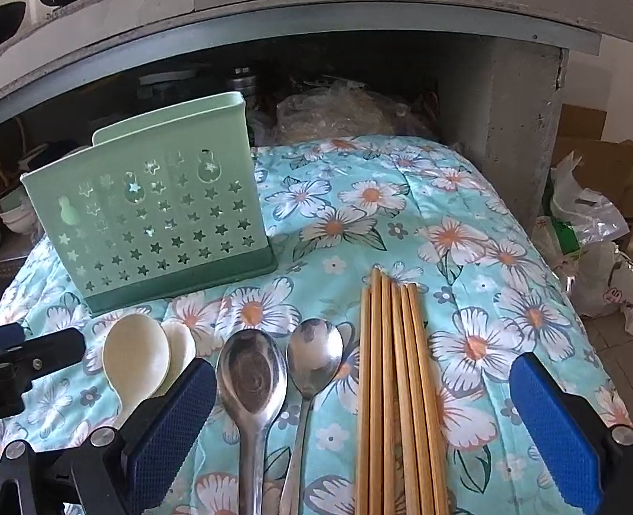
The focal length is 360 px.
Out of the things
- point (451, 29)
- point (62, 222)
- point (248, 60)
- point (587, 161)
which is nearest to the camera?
point (62, 222)

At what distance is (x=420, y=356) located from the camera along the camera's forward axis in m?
0.214

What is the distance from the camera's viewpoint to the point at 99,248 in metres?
0.256

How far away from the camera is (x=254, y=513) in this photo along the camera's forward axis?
0.509 ft

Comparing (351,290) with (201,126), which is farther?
(351,290)

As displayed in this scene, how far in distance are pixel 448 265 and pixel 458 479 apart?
0.165 m

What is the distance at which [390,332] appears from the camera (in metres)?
0.233

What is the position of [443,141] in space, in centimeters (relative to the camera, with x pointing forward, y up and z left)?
(67.9, 23.7, -25.4)

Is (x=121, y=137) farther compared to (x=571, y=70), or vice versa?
(x=571, y=70)

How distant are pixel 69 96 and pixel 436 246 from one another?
3.793ft

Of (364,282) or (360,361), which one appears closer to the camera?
(360,361)

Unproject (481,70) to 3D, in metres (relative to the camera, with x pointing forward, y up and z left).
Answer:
(0.449, 0.282, -0.238)

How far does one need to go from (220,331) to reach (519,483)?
0.705 feet

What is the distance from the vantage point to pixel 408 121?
637 mm

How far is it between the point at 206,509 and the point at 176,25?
17.78 inches

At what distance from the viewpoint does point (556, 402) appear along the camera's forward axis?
0.073m

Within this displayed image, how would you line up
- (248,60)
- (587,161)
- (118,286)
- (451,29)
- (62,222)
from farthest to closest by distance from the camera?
(248,60), (587,161), (451,29), (118,286), (62,222)

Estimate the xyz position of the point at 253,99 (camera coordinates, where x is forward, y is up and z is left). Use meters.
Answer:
(0.804, 0.374, 0.158)

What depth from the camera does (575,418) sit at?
2.54 inches

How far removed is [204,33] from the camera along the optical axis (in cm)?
37.6

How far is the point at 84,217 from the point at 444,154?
0.422m

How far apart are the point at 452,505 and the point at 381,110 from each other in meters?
0.612

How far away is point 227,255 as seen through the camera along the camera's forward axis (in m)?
0.295
